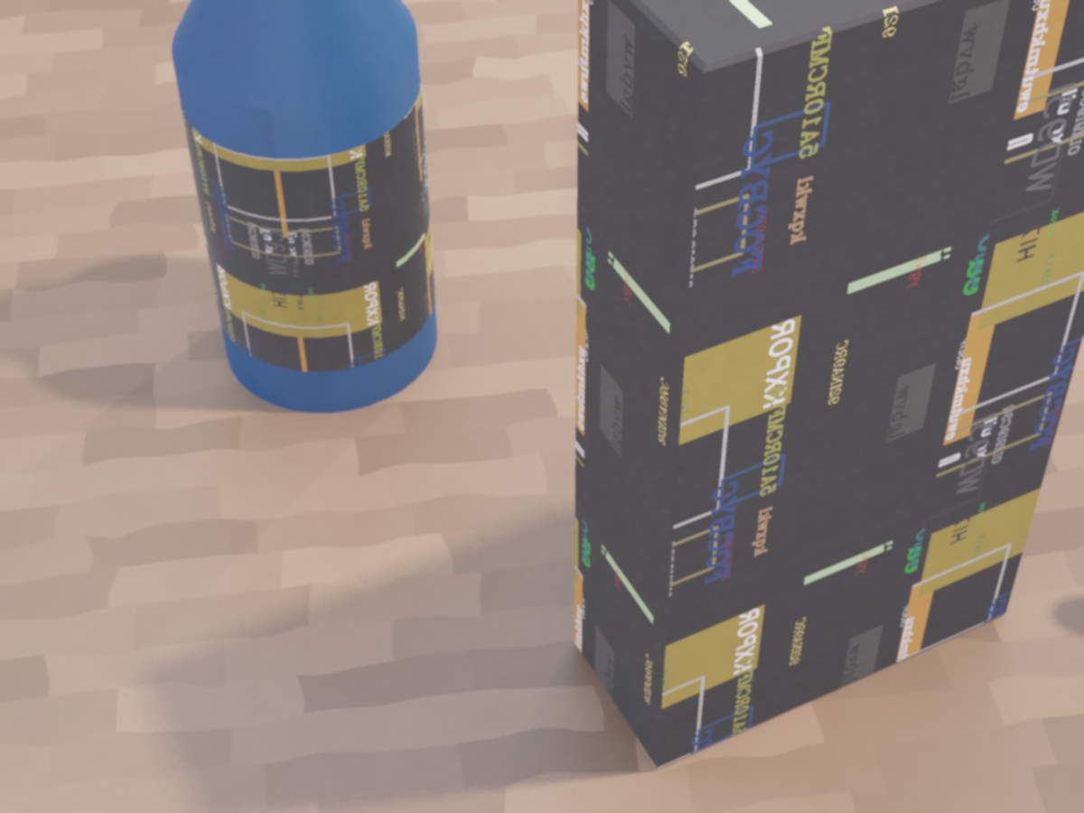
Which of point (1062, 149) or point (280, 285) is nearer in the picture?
point (1062, 149)

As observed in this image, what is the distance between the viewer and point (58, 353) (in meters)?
0.48

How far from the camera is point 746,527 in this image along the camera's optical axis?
0.34 meters

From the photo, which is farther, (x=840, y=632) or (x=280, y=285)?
(x=280, y=285)

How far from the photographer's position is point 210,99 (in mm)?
399

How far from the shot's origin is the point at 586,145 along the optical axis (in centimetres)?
30.4

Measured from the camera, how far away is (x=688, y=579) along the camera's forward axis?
340 mm

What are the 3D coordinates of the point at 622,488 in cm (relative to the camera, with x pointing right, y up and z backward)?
(1.6, -1.6, -34.4)

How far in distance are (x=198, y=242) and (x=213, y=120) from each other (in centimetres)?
11.3

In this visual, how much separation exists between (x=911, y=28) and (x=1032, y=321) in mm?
87

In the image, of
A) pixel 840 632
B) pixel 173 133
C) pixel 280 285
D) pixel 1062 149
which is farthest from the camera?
pixel 173 133

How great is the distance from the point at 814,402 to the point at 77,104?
32.4 cm

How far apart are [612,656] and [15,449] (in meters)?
0.17

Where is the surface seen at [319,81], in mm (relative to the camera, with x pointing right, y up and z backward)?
(-49, 72, -393)

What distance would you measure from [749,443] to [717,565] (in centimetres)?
3.2

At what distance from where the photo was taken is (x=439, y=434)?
1.493ft

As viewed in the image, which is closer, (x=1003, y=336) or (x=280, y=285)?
(x=1003, y=336)

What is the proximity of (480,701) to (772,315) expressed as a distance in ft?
0.45

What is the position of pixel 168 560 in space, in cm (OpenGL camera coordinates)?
(-9.0, -3.7, -42.6)

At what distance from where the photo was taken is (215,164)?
0.41m

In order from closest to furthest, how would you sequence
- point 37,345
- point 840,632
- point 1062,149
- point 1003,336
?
point 1062,149 < point 1003,336 < point 840,632 < point 37,345

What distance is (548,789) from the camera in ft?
1.24

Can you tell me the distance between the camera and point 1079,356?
47.4 centimetres
